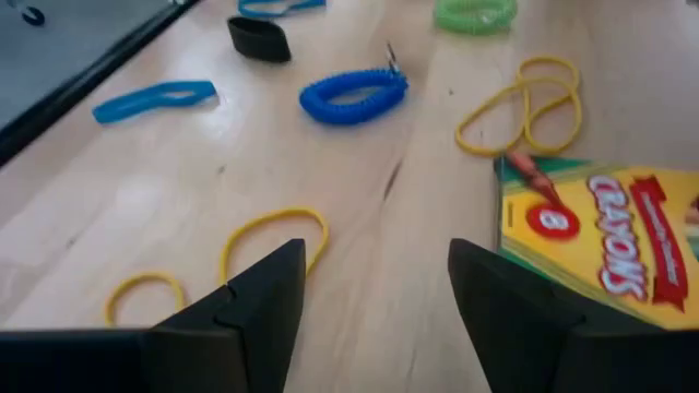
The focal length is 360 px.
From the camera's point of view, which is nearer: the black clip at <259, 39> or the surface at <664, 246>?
The surface at <664, 246>

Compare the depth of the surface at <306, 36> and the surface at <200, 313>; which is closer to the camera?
The surface at <200, 313>

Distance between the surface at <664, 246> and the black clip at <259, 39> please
~24.4cm

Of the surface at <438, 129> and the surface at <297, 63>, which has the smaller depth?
The surface at <438, 129>

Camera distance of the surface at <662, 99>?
~18.0cm

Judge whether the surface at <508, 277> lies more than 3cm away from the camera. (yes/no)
Yes

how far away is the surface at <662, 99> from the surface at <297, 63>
~21.0cm

